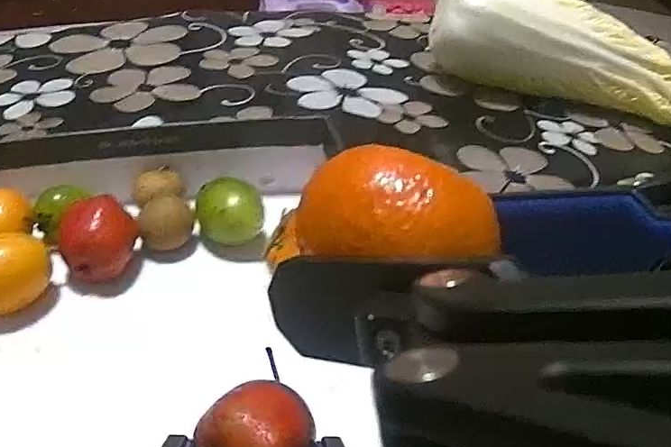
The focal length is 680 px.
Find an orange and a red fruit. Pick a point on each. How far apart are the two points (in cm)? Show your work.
Orange: pixel (379, 200), depth ≈ 11.8 cm
Red fruit: pixel (253, 440), depth ≈ 14.8 cm
Gap across the image ≈ 5.4 cm
Depth gap = 14.8 − 11.8 = 3.0 cm
Distance = √(gap across the image² + depth gap²) = √(5.4² + 3.0²) = 6.2 cm
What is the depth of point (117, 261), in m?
0.277
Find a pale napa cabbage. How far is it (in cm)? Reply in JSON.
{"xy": [504, 29], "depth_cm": 40.0}
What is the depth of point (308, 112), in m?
0.412
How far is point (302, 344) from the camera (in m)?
0.126
